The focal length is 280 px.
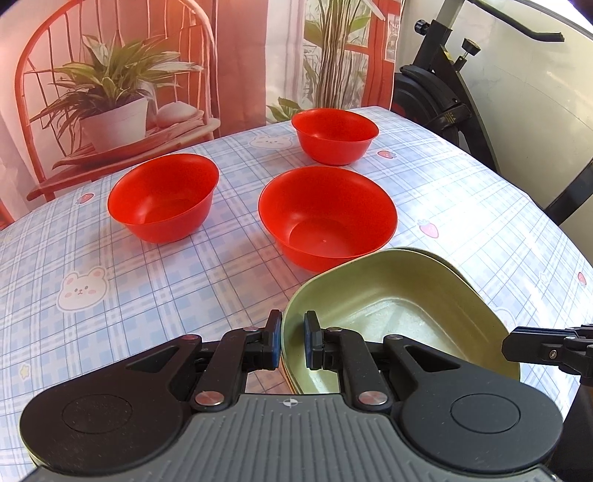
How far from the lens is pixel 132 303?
210mm

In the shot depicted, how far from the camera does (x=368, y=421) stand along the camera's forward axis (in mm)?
49

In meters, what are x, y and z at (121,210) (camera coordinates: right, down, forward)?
(-0.168, -0.040, 0.235)

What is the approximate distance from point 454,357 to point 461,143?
0.84m

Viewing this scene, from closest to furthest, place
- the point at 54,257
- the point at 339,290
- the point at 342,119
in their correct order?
1. the point at 339,290
2. the point at 54,257
3. the point at 342,119

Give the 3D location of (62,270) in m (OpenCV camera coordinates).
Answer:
(-0.250, 0.022, 0.226)

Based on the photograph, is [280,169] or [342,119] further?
[342,119]

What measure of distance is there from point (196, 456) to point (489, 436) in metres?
0.06

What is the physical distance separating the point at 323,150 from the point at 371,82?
0.49 meters

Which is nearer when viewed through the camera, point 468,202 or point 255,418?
point 255,418

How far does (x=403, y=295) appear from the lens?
18.3 cm

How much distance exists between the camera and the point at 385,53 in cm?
57.2

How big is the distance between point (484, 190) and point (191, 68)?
1.830 feet

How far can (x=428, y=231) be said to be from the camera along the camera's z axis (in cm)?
27.8

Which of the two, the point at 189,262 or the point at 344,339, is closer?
the point at 344,339

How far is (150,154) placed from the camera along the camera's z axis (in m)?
0.49

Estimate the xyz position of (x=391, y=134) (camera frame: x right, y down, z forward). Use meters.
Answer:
(0.178, -0.205, 0.435)

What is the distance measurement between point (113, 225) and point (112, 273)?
0.07 meters

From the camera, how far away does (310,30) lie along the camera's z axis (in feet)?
1.54

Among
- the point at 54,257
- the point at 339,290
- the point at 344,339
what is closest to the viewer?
the point at 344,339

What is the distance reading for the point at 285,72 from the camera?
53.3 cm

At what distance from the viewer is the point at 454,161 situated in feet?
1.28

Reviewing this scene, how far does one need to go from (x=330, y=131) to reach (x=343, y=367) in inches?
14.63
